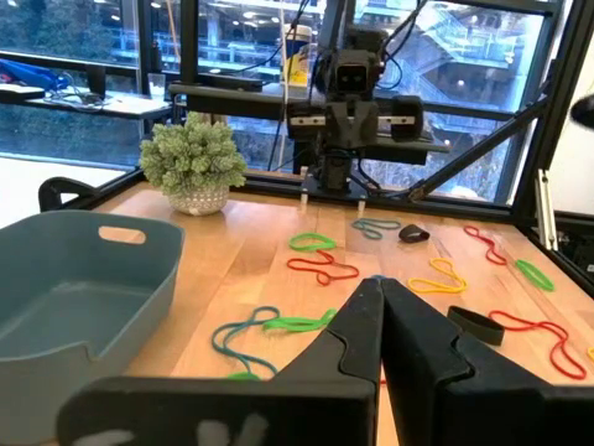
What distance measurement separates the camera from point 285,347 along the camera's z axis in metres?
0.369

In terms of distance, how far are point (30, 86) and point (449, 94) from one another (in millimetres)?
2198

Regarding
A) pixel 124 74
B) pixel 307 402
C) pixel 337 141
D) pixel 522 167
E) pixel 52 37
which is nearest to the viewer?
pixel 307 402

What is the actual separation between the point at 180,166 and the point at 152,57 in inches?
76.82

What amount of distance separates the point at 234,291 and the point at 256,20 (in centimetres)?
253.1

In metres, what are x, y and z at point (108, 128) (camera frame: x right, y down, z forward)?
(-1.163, -0.586, 2.584)

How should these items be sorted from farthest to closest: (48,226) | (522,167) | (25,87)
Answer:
(25,87) → (522,167) → (48,226)

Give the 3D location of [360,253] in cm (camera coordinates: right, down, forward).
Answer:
(9.3, 4.4, 57.5)

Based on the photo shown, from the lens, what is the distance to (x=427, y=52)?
7.907 feet

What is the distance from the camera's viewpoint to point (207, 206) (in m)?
0.629

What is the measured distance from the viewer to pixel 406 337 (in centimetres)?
7.4

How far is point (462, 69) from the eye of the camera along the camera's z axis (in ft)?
8.021

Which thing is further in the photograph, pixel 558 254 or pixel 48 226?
pixel 558 254

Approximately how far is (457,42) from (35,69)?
7.170 feet

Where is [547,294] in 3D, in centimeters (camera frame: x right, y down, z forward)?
(33.4, 9.5, 50.3)

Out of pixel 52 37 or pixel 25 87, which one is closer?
pixel 25 87

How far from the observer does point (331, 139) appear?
556 mm

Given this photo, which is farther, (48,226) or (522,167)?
(522,167)

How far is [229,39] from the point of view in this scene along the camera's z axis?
263.0 centimetres

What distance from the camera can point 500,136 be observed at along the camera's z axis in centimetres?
66.4

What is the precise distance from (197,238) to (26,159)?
247.9 cm

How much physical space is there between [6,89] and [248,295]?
1.423 metres

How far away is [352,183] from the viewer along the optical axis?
775 mm
